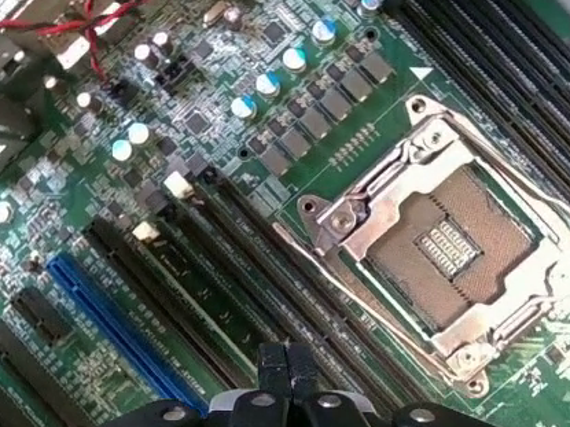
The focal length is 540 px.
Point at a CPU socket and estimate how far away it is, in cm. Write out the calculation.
Location: (462, 253)
Opposite edges: (373, 166), (538, 321)
Span in pixels = sqrt((538 - 373)**2 + (321 - 166)**2) = 226 px
Physical span ~ 8.4 cm
Distance = focal length * physical span / span in pixels = 540 * 8.4 / 226 = 20.1 cm
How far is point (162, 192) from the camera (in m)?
0.20
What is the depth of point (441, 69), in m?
0.20
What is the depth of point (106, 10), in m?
0.20
